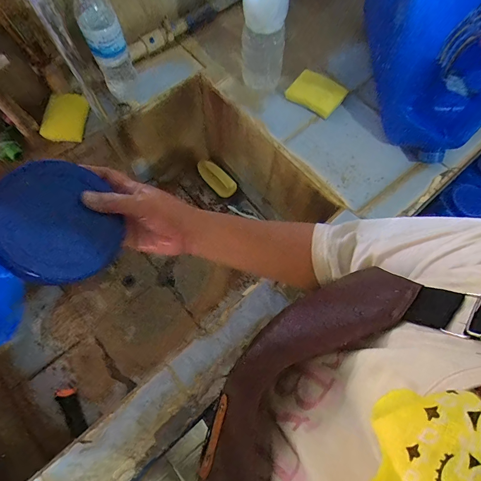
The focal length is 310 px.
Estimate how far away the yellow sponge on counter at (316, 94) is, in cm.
62.7
